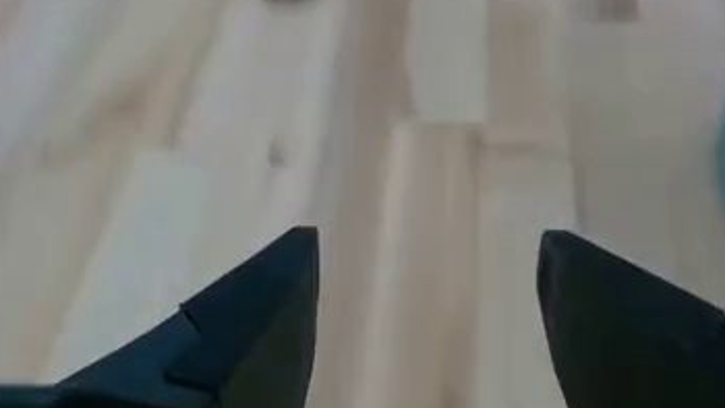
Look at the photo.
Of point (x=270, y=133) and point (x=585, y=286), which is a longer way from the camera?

point (x=270, y=133)

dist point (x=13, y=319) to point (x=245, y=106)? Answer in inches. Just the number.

5.8

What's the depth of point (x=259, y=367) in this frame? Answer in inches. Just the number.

2.9

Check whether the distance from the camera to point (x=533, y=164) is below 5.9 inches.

no

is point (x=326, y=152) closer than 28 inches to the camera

yes

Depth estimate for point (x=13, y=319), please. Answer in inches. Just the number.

11.8

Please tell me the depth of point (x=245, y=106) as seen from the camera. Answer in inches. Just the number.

14.0

